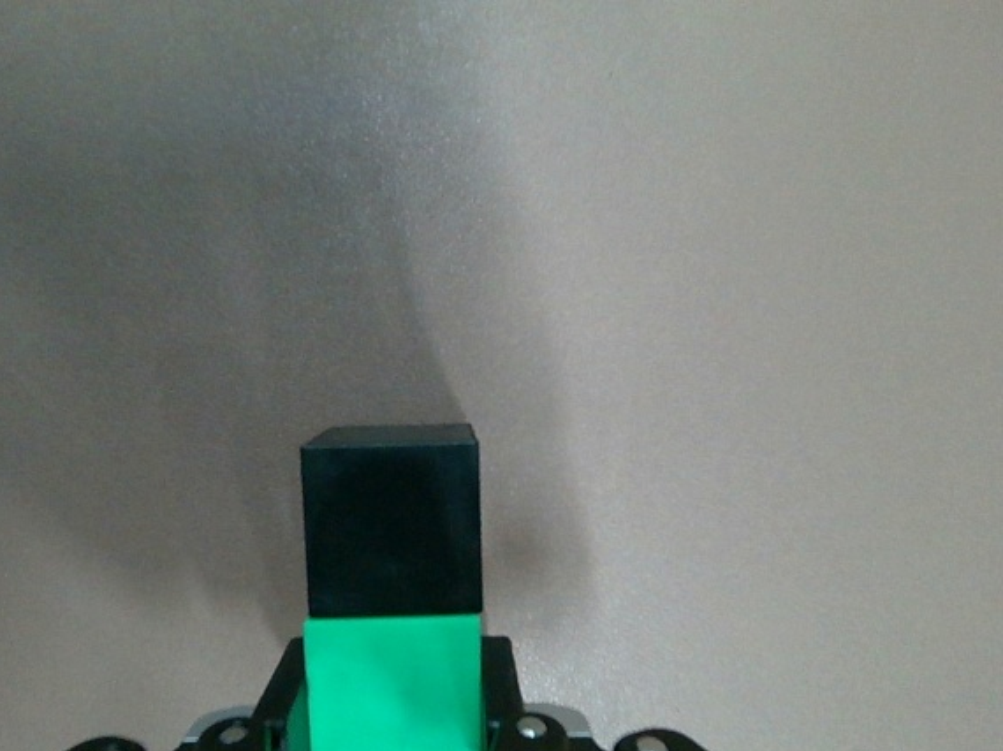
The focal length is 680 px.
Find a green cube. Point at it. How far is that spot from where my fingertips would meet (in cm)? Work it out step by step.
Where the fingertips would meet: at (399, 672), depth ≈ 16.4 cm
Green cube: at (395, 681), depth ≈ 13.2 cm
Forward = object depth - fingertip depth = 13.2 - 16.4 = -3.2 cm
Right of the fingertips ≈ 0.1 cm
Down from the fingertips ≈ -1.0 cm
Total distance = √(forward² + right² + down²) = √((-3.2)² + 0.1² + (-1.0)²) = 3.4 cm
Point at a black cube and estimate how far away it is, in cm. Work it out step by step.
Position in the image: (391, 491)
Opposite edges: (305, 523), (479, 518)
Size in the image = √((479 - 305)² + (523 - 518)²) = 174 px
True size ≈ 3.4 cm
Distance = focal length · true size / size in the image = 680 · 3.4 / 174 = 13.3 cm
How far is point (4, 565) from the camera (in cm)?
16.9
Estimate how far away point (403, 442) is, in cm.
13.5
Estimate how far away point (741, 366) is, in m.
0.176
